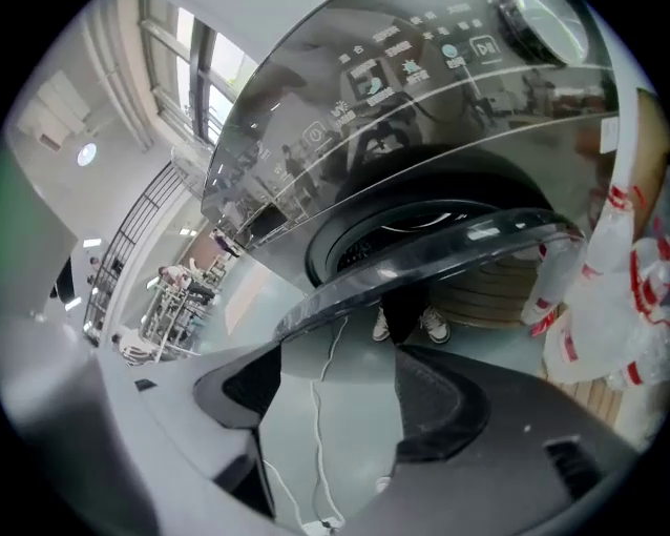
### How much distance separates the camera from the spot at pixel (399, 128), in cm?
8 cm

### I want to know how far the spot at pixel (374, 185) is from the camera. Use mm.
128 mm

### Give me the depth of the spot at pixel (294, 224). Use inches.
8 in

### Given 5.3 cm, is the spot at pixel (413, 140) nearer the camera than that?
no

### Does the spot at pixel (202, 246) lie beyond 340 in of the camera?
no

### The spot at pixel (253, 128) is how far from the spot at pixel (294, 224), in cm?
12 cm

